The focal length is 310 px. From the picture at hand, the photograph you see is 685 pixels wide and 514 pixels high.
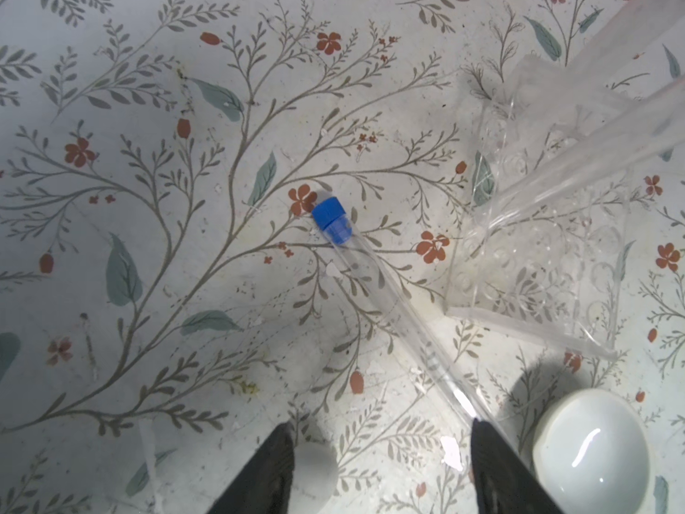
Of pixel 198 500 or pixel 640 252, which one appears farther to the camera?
pixel 640 252

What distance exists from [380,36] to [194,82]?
10.8 cm

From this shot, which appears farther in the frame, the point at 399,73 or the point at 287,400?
the point at 399,73

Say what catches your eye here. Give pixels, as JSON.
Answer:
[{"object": "clear rack", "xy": [537, 272]}]

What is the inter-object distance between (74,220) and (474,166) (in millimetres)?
208

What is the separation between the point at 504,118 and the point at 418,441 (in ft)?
0.60

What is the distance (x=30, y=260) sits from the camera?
16.0cm

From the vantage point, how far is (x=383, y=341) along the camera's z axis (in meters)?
0.16

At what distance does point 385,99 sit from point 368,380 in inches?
5.85

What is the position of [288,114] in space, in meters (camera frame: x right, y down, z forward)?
(-0.028, -0.073, 0.178)

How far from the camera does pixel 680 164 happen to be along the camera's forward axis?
7.44 inches

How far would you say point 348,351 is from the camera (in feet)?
0.53

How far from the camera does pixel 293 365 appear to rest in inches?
6.25

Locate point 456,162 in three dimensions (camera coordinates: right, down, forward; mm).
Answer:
(69, -53, 180)

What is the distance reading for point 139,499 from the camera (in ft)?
0.48

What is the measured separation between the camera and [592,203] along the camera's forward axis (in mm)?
180

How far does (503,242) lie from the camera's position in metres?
0.17

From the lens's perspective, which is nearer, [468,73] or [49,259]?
[49,259]
